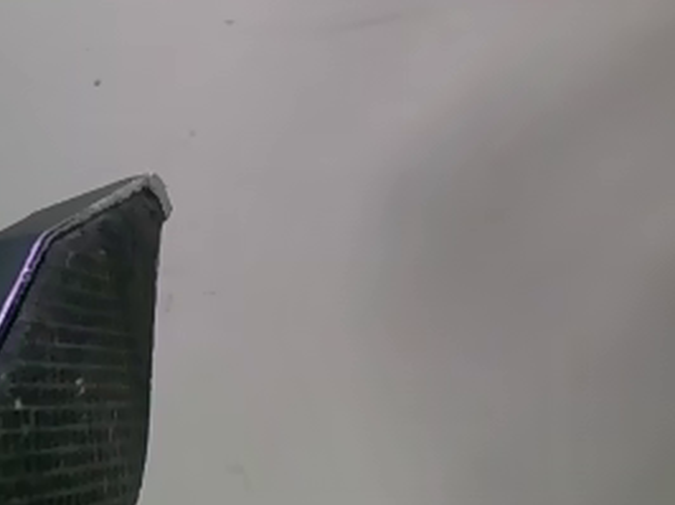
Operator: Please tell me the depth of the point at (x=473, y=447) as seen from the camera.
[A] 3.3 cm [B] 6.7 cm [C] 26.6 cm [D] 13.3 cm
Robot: [D] 13.3 cm
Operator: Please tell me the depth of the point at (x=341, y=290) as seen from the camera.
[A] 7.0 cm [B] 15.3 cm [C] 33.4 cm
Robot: [B] 15.3 cm
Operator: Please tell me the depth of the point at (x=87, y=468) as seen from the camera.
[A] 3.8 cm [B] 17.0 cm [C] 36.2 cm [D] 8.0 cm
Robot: [D] 8.0 cm
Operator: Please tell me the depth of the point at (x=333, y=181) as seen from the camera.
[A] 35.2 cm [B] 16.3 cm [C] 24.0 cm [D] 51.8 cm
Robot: [B] 16.3 cm
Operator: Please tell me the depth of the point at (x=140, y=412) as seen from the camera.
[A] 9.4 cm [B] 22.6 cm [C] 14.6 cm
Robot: [A] 9.4 cm
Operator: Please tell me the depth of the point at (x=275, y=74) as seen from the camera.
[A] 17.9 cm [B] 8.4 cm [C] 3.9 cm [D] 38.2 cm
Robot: [A] 17.9 cm
